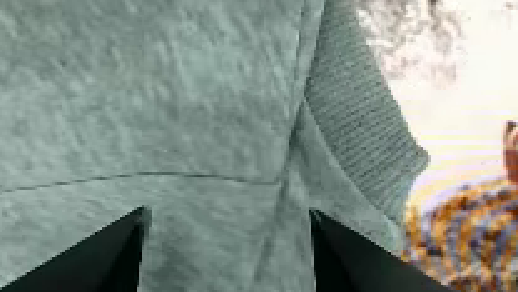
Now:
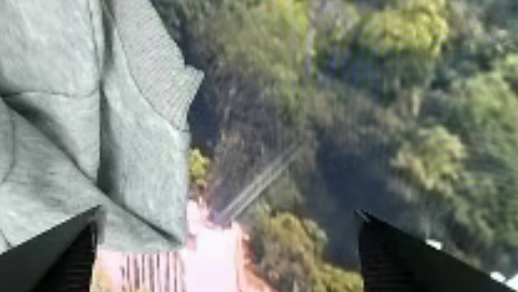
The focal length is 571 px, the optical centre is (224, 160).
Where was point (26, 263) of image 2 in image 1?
on the gripper
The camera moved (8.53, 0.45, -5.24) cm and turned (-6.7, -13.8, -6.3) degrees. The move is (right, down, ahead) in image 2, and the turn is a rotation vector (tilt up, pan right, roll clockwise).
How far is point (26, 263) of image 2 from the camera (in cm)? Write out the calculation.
Match in image 1: it moves with the camera, so can't triangulate
Depth by eye ≈ 8.8 cm
